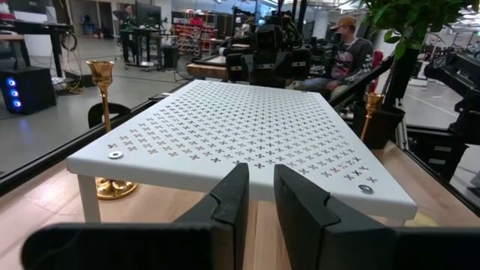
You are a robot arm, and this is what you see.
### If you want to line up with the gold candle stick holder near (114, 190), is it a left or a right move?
Looks like left.

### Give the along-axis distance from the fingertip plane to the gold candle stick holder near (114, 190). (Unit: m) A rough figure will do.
0.22 meters more.

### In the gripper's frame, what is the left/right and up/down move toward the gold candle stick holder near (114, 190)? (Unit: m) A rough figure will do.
It's 0.21 meters left and 0.15 meters down in the gripper's frame.

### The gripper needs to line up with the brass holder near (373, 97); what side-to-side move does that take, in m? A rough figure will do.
It comes to 0.23 meters right.

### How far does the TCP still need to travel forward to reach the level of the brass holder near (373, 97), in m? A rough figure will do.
I'd say 0.35 meters.

